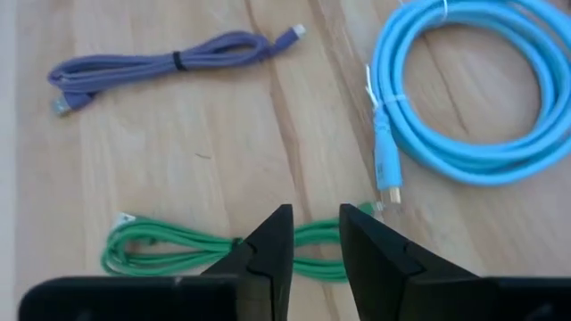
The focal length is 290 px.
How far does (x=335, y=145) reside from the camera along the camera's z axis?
19.3cm

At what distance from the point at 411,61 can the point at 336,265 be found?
0.495 feet

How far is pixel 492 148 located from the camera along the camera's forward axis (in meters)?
0.17

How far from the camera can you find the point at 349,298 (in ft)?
0.55

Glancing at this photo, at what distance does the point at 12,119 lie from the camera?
0.21 metres

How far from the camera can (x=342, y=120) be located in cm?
19.8

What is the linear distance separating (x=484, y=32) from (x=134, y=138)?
26.5 centimetres

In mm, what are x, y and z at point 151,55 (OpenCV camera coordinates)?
(-101, -80, 211)

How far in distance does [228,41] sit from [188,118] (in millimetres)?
63

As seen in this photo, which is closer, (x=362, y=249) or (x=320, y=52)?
(x=362, y=249)

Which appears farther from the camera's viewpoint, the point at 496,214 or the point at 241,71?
the point at 241,71

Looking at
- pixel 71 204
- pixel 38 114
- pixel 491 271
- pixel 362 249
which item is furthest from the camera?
pixel 38 114

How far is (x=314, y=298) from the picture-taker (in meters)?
0.17

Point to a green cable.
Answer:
(169,248)

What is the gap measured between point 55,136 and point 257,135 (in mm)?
149

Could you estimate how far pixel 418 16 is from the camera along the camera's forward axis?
196 mm

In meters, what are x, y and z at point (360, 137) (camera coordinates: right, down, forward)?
(0.049, -0.017, 0.193)

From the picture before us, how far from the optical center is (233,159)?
7.68 inches
